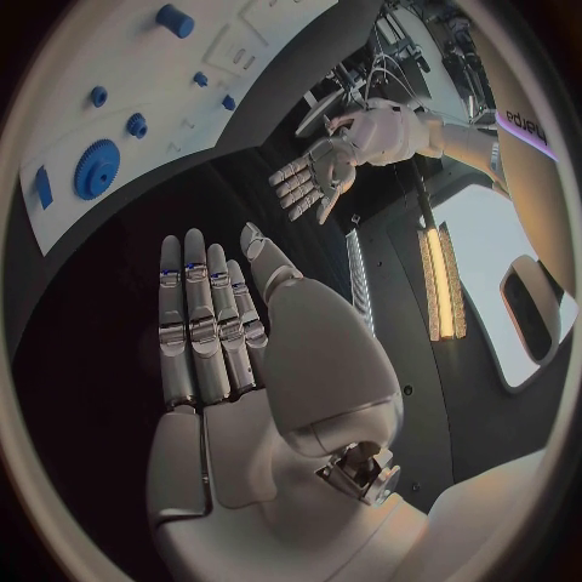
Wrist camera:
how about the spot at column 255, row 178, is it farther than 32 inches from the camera Yes.
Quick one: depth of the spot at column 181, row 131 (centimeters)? 19.0 centimeters.
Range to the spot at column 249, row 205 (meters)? 0.913 meters.
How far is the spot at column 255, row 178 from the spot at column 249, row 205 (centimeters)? 28.3 centimeters.
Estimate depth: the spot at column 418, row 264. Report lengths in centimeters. 155.9 centimeters.
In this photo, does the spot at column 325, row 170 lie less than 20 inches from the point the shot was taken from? Yes.
